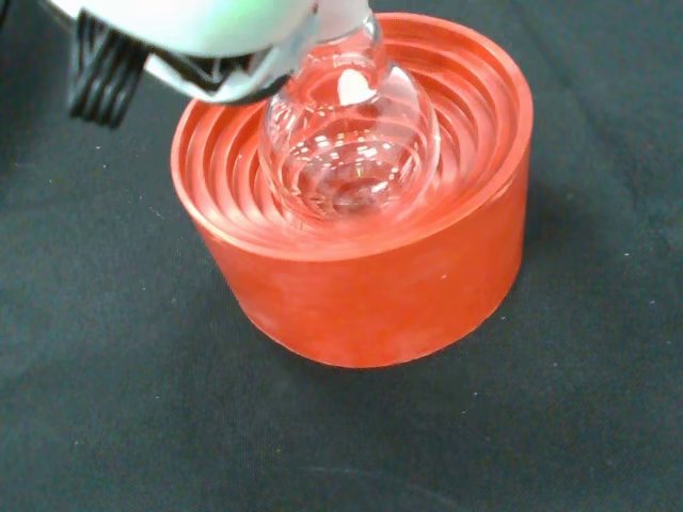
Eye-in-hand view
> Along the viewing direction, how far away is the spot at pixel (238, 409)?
Measured from the camera, the spot at pixel (238, 409) is 17.9 cm away.
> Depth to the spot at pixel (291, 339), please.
The spot at pixel (291, 339) has a depth from the camera of 18.1 cm.
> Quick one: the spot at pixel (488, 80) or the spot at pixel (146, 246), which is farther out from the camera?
Between the spot at pixel (146, 246) and the spot at pixel (488, 80), the object deeper in the scene is the spot at pixel (146, 246).
